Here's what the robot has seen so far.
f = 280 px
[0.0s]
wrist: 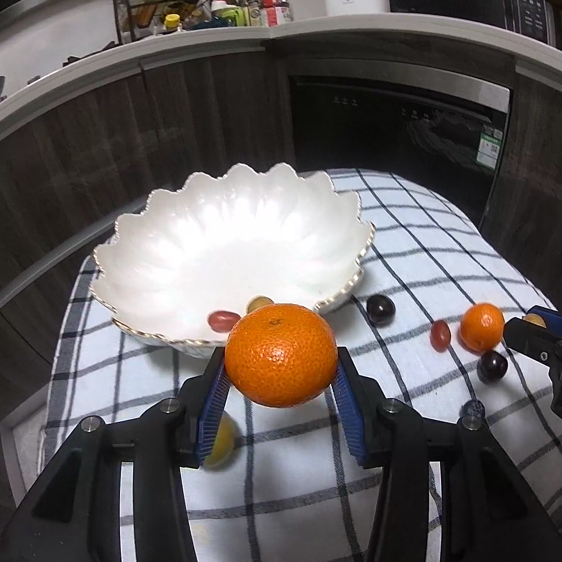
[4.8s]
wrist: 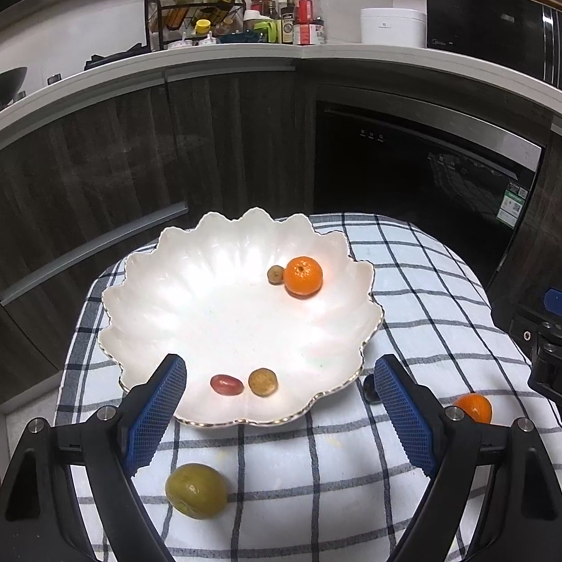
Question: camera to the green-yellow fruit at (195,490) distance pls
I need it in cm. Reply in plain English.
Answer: I'd say 14.7 centimetres.

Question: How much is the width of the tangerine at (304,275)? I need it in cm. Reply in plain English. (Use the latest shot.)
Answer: Roughly 4.7 centimetres.

